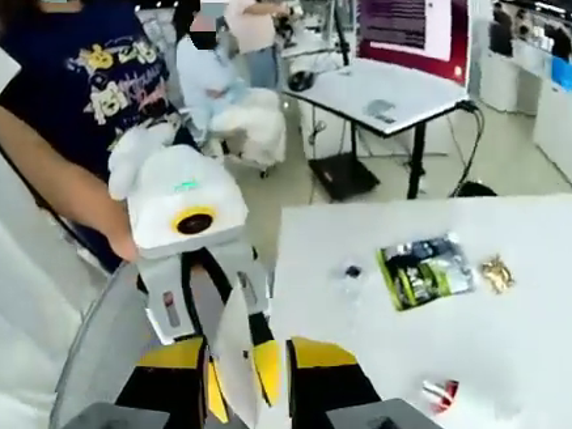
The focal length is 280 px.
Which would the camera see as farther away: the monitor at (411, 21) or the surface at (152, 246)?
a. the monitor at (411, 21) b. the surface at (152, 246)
a.
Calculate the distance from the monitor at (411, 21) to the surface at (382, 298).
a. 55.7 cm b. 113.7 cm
a.
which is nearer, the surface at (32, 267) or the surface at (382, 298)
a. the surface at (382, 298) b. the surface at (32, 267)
b.
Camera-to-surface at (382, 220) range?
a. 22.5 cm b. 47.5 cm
b.
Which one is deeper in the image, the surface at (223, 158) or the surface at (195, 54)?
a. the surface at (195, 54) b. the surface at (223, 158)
b.
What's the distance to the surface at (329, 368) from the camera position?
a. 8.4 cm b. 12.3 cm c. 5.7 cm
a.
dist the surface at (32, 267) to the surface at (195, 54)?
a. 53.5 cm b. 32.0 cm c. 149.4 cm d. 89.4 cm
c.
